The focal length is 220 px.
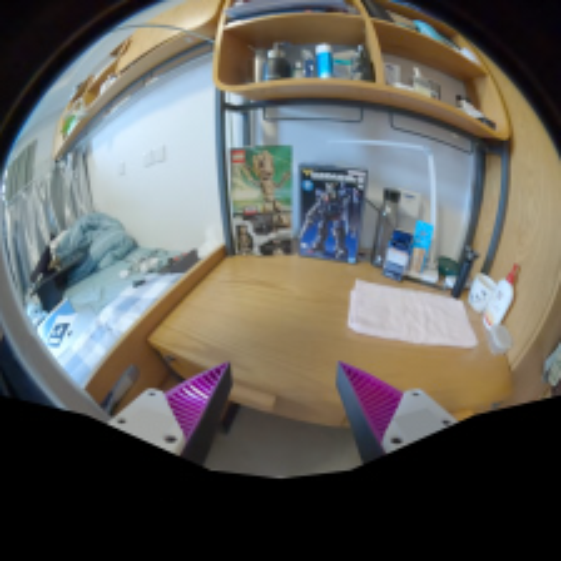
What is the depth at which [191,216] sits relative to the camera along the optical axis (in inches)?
39.12

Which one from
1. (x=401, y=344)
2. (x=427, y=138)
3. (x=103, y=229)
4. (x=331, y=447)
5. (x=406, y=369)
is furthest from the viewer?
(x=103, y=229)

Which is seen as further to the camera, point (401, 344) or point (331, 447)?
point (331, 447)

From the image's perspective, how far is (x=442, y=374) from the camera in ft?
1.049

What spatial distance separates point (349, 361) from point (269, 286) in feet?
0.982

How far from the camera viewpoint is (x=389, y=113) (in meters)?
0.425

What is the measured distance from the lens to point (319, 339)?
0.436 meters

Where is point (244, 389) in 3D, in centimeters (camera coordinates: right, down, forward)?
(-6.8, 20.2, 36.5)

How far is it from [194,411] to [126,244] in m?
1.453

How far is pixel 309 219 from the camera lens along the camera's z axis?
644mm

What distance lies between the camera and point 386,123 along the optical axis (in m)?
0.536

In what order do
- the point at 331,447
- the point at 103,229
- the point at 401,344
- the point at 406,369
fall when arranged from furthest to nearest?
the point at 103,229 → the point at 331,447 → the point at 401,344 → the point at 406,369

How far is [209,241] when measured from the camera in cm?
95.0

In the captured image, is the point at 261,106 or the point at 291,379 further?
the point at 261,106

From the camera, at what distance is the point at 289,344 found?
16.77 inches

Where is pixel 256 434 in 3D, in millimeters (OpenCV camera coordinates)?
(-121, 773, 888)

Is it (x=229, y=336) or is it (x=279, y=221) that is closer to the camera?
(x=229, y=336)

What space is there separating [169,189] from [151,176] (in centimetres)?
16.2

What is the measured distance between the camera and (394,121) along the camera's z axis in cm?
51.4

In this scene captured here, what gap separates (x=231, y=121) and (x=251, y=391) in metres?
0.875

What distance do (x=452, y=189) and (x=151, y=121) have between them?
1.422 metres

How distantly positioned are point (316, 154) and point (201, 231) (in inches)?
25.93

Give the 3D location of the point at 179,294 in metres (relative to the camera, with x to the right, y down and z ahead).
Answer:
(-0.273, 0.039, 0.543)
